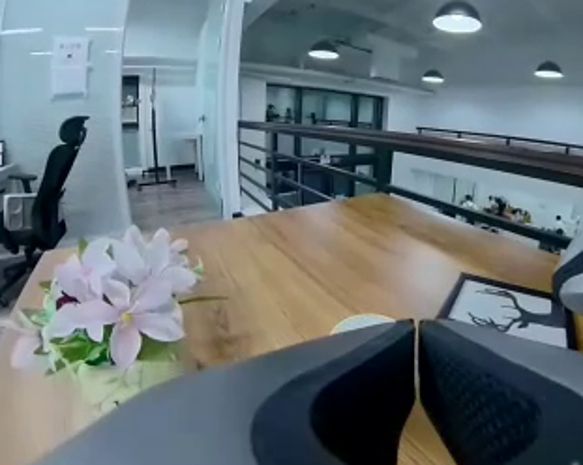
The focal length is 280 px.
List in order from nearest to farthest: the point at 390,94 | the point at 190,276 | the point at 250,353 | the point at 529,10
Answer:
the point at 190,276 < the point at 250,353 < the point at 529,10 < the point at 390,94

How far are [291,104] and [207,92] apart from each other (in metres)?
2.63

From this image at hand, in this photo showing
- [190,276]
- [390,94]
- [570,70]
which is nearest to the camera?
[190,276]

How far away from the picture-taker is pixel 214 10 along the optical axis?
2818 mm

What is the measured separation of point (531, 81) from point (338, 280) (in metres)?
6.07

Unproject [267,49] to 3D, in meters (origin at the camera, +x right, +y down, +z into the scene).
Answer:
(-0.665, -3.280, 4.801)

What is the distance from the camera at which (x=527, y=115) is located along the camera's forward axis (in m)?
3.89

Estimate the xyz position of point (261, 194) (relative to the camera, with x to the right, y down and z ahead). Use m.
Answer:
(-0.348, -0.429, 3.363)

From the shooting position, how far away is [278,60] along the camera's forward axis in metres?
4.94

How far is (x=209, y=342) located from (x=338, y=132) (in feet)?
4.19

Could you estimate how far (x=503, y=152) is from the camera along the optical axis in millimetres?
619

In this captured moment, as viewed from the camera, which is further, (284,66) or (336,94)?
(336,94)

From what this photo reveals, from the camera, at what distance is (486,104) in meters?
4.46

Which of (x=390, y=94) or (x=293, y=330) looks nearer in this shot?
(x=293, y=330)

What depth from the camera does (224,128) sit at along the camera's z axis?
2.86 metres

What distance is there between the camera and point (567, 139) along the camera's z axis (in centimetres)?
341.9

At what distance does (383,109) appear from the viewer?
218.83 inches

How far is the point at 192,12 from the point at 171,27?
503 millimetres

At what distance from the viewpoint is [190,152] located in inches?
189.56

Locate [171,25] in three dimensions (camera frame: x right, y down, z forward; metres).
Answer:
(-1.854, -2.636, 3.429)

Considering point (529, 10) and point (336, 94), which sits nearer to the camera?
point (529, 10)

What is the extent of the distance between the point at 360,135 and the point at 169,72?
414.2 cm

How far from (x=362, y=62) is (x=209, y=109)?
368.1cm
